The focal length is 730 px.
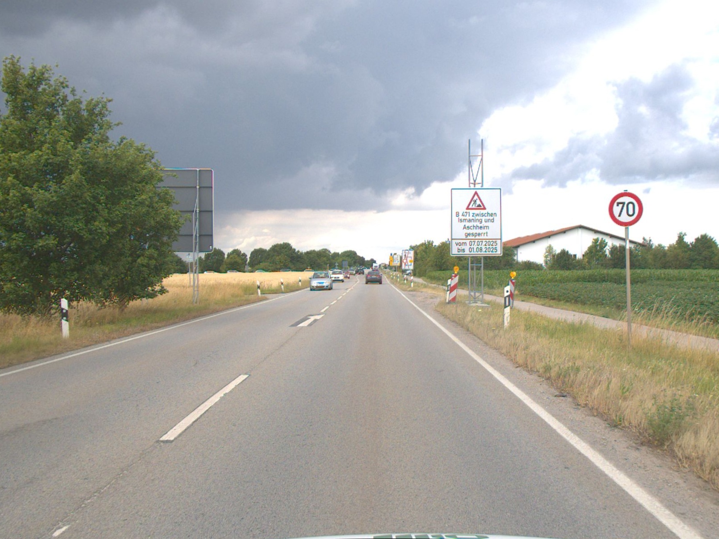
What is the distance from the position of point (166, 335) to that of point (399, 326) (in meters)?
5.97

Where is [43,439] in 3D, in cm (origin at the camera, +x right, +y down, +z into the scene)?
(-284, 146, 668)

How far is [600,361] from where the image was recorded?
32.2 feet

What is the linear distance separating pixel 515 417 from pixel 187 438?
3.25m

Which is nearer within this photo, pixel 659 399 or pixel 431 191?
pixel 659 399

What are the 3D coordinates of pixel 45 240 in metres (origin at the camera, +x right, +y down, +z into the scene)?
(-7.94, -0.70, 18.77)

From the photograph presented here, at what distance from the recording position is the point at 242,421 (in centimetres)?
720

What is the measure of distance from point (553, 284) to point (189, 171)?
22.4m

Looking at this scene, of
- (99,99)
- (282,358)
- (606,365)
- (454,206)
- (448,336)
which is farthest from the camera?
(454,206)

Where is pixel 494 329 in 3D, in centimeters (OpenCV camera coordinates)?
(293, 124, 1558)

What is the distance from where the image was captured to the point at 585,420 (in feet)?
23.9

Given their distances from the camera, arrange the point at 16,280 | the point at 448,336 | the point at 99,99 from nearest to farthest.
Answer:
the point at 448,336, the point at 16,280, the point at 99,99

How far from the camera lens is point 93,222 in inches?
765

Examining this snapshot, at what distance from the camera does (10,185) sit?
1869cm

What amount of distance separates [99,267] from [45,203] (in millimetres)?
2322

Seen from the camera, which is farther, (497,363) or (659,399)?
(497,363)

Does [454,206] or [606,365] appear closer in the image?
[606,365]

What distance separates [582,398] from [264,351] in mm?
6856

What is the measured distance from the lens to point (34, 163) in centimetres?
1889

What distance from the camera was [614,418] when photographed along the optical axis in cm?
723

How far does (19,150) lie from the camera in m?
19.8

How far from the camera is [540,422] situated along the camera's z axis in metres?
7.08

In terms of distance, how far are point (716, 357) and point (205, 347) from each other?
917 cm
